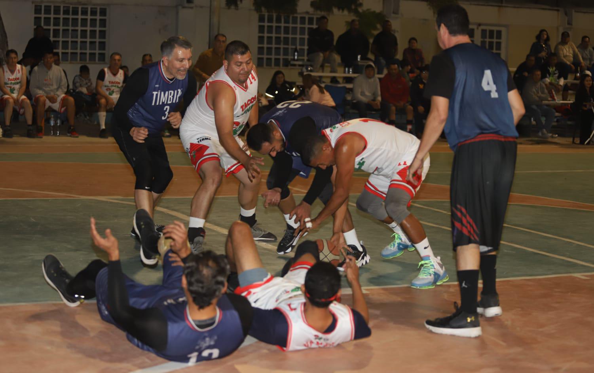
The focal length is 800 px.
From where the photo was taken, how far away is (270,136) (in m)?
6.59

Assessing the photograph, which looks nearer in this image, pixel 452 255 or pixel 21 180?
pixel 452 255

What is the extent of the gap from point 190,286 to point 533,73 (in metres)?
17.8

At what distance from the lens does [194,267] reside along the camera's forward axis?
405 centimetres

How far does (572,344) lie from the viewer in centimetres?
492

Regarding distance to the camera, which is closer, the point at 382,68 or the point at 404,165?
the point at 404,165

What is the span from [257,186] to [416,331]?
287cm

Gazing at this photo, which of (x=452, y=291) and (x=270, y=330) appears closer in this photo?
(x=270, y=330)

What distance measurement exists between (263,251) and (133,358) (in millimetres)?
2893

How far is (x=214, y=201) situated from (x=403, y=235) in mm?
3195

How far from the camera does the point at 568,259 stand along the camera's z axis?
7203mm

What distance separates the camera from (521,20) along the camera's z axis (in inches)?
1125

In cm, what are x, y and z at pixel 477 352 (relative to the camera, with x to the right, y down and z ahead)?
(108, 99, 476)

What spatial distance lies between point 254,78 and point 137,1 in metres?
16.5

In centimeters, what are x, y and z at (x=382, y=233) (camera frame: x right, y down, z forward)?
(89, 48, 826)

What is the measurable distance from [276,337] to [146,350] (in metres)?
0.76

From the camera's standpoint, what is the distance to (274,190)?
22.3ft

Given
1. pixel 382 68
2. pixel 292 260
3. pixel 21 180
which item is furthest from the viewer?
pixel 382 68

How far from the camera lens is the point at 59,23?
22703 mm

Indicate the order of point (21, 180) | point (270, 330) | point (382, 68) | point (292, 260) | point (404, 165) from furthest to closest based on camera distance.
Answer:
1. point (382, 68)
2. point (21, 180)
3. point (404, 165)
4. point (292, 260)
5. point (270, 330)

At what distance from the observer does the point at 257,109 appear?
8.12 metres

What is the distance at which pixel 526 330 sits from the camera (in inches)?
204

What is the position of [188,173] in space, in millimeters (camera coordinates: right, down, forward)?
(-1664, -200, 12211)
